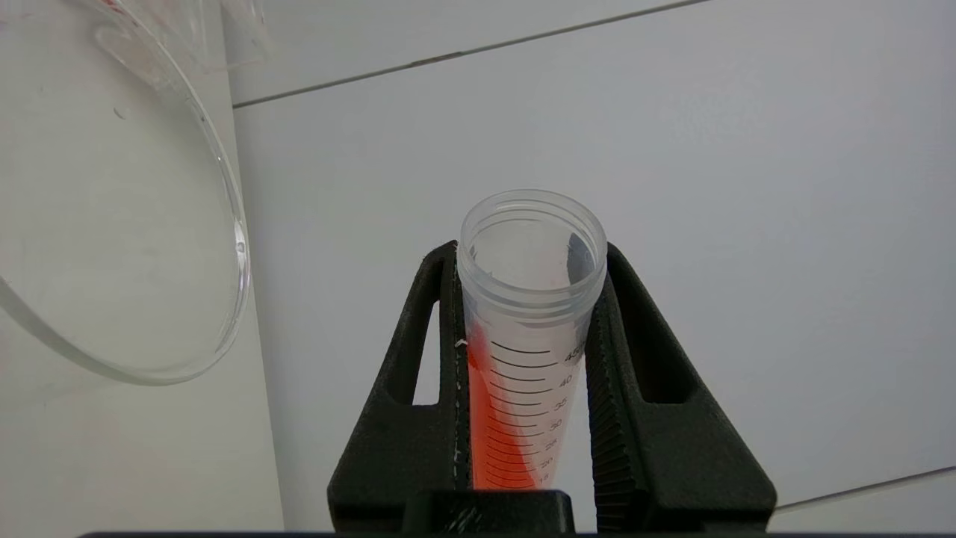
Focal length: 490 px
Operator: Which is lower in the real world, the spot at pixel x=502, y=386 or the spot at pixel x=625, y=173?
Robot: The spot at pixel x=502, y=386.
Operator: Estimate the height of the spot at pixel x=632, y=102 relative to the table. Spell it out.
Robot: Twelve inches.
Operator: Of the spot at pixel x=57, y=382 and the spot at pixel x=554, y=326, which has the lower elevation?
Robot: The spot at pixel x=57, y=382.
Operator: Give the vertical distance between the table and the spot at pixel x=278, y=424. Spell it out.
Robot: Zero inches.
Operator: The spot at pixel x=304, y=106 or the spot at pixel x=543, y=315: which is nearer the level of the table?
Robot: The spot at pixel x=304, y=106.
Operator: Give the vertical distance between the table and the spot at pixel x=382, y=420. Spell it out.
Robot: Six inches.
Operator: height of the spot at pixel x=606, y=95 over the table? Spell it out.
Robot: Twelve inches.
